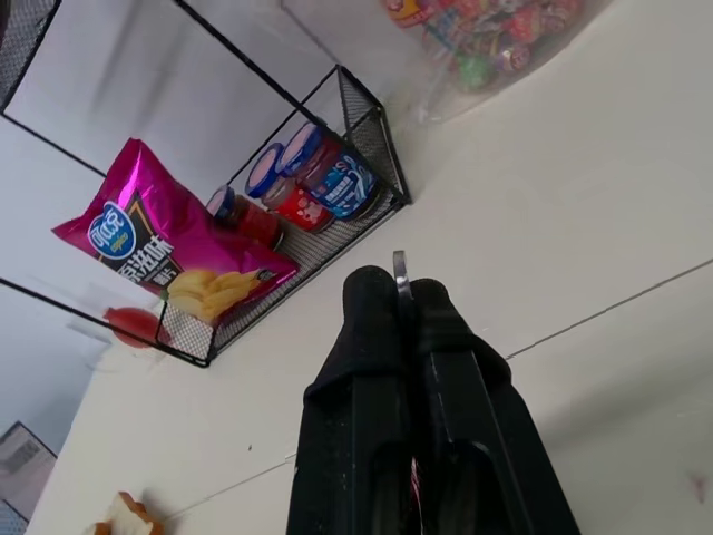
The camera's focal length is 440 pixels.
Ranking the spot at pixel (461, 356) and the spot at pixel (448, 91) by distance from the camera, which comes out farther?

That would be the spot at pixel (448, 91).

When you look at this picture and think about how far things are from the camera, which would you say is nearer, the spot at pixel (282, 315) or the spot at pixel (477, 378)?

The spot at pixel (477, 378) is closer to the camera.

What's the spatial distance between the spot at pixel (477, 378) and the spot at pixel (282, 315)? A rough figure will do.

The distance is about 384 millimeters.

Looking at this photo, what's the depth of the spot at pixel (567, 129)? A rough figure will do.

I'd estimate 288 millimeters.

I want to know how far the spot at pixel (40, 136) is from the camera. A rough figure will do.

578 millimeters, roughly.

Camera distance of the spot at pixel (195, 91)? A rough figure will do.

Its depth is about 542 millimeters.

